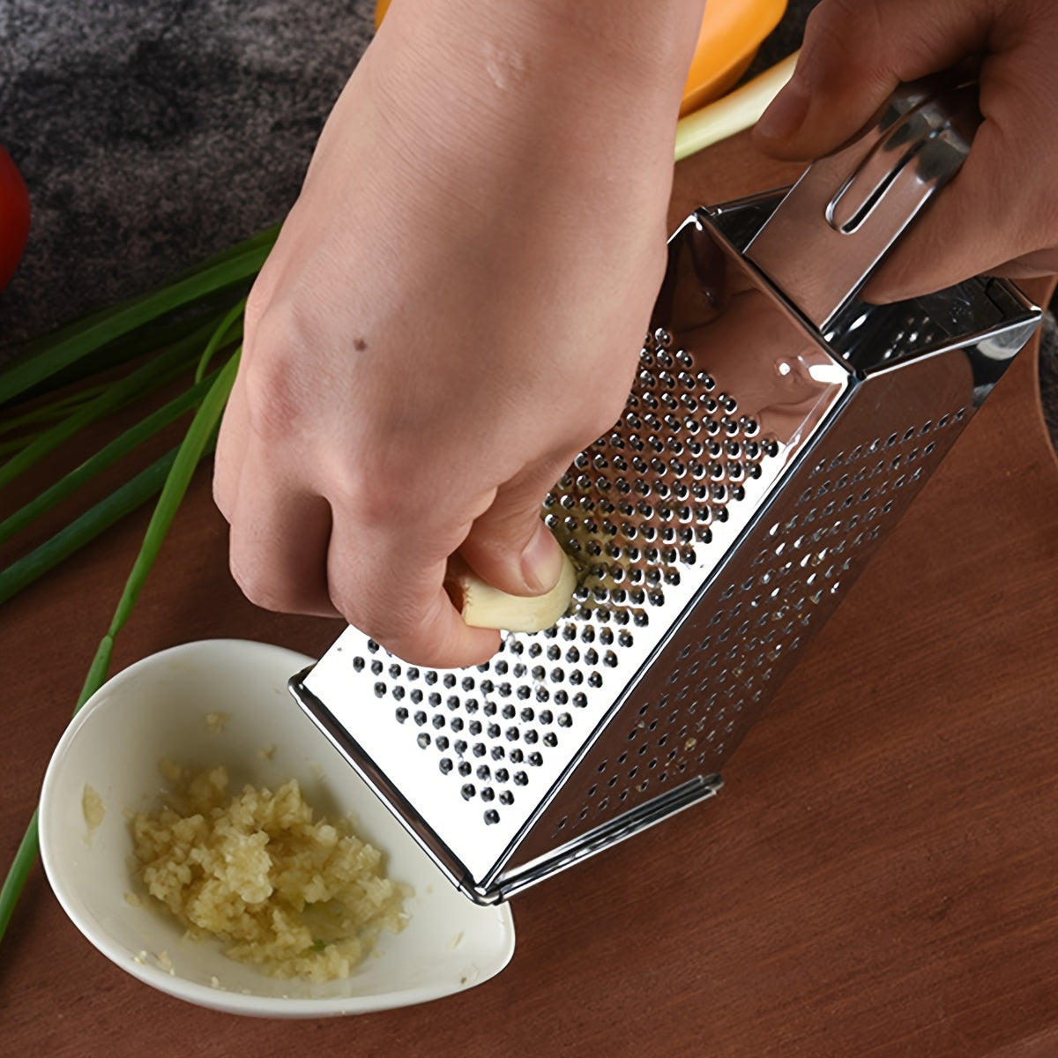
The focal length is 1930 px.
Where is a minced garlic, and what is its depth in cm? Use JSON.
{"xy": [265, 877], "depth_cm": 44.4}
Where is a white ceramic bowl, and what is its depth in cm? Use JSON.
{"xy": [326, 783], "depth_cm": 47.4}
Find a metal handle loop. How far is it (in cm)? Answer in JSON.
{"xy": [864, 197], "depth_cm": 36.8}
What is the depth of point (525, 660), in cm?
43.3
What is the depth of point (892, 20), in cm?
38.5
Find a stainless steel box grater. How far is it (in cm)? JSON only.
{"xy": [697, 524], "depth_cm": 40.5}
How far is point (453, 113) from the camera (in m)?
0.282
